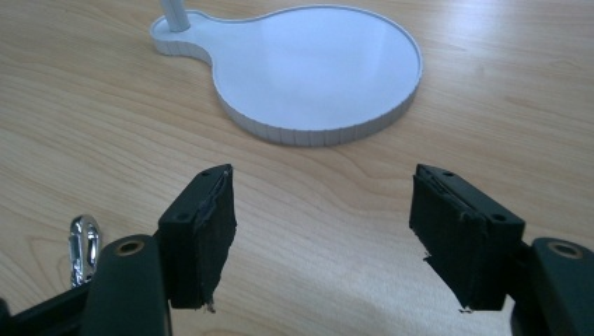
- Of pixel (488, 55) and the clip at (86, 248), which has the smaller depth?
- the clip at (86, 248)
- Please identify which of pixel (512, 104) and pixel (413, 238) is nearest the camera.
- pixel (413, 238)
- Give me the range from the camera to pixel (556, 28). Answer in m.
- roughly 0.272 meters
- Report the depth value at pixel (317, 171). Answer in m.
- roughly 0.199 meters
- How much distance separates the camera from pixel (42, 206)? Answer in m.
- roughly 0.198 meters
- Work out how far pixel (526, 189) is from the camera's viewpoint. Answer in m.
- roughly 0.181 meters
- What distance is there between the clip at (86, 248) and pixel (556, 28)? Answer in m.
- roughly 0.401 meters
